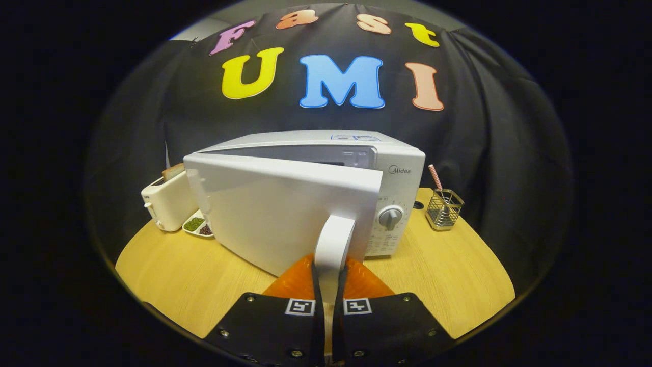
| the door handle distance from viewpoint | 0.114 m |
